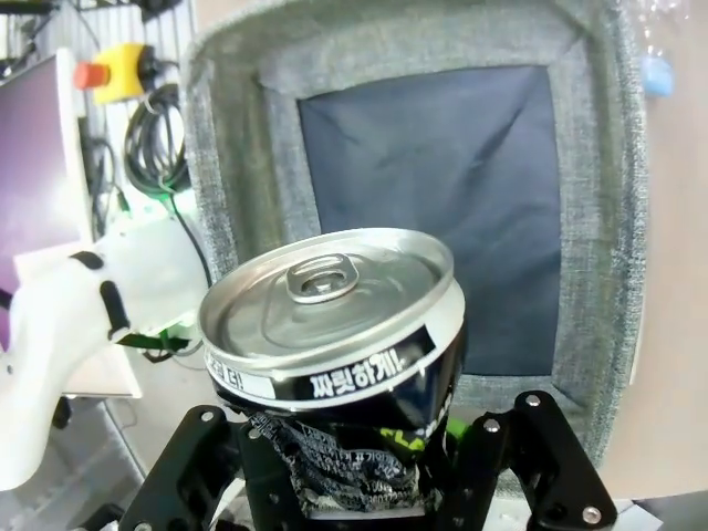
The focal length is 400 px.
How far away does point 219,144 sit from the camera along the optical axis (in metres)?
0.208

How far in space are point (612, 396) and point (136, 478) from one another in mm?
3171

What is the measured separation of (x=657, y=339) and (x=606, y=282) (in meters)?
0.075

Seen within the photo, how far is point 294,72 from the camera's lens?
0.236m

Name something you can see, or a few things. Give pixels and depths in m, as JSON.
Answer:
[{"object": "black can", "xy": [333, 332], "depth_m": 0.085}, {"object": "basket", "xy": [597, 221], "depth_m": 0.201}]

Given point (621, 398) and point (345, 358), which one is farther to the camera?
point (621, 398)

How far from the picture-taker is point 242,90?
0.765 feet

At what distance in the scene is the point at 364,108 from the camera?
9.34 inches

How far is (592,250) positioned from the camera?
20.9 centimetres

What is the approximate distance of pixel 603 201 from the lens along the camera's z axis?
0.632 ft

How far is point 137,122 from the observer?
46.6 centimetres

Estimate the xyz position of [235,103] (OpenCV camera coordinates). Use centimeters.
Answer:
(-7.3, -10.4, 22.6)

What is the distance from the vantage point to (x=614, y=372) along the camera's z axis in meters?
0.164

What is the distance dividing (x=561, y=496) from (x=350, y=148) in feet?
0.742

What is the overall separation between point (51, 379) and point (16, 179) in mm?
451

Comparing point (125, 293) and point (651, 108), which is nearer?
point (651, 108)

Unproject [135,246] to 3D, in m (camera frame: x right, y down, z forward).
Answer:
(-0.259, -0.032, 0.431)

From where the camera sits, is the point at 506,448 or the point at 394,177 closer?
the point at 506,448
